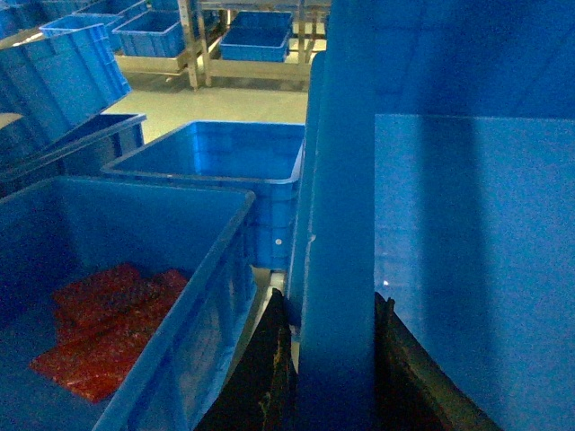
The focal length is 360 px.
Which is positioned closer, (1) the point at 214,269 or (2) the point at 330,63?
(2) the point at 330,63

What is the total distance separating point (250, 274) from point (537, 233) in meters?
0.369

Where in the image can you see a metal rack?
(192, 45)

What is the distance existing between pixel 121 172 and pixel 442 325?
0.519 m

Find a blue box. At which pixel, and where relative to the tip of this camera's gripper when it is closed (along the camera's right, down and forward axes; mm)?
(207, 279), offset (-90, 29, 234)

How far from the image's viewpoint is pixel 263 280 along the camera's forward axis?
1.951ft

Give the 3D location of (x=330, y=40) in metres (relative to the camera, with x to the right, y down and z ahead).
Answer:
(0.012, -0.065, 0.128)

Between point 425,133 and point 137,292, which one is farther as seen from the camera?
point 137,292

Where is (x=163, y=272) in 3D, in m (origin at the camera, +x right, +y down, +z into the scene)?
(-0.214, 0.078, 0.582)

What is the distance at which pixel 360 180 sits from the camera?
0.298ft

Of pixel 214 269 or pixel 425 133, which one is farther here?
pixel 214 269

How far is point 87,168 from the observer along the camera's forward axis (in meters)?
0.746

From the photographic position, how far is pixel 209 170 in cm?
96.9

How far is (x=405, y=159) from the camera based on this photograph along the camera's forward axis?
28.2 centimetres

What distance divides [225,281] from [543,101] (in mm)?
343

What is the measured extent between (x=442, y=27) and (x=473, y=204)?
12.1 cm

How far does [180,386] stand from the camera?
0.299 m

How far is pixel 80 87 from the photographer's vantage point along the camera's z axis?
0.748 m

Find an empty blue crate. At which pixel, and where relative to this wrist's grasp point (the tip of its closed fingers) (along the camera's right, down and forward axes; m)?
(229, 165), offset (-0.184, -0.177, 0.858)

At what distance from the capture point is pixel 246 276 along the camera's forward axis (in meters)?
0.514
